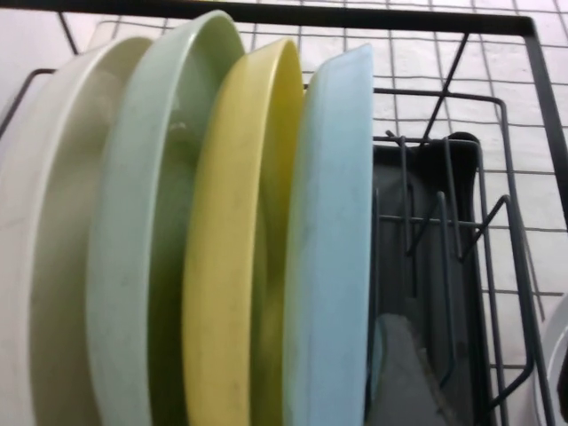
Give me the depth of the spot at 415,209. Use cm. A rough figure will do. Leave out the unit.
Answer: 38
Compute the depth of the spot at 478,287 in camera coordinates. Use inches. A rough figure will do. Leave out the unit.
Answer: 13
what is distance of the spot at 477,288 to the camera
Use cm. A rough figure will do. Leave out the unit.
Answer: 34
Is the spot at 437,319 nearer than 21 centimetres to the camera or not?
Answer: no
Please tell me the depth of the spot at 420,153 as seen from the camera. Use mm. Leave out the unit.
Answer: 401
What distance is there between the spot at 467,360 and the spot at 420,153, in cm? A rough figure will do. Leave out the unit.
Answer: 16
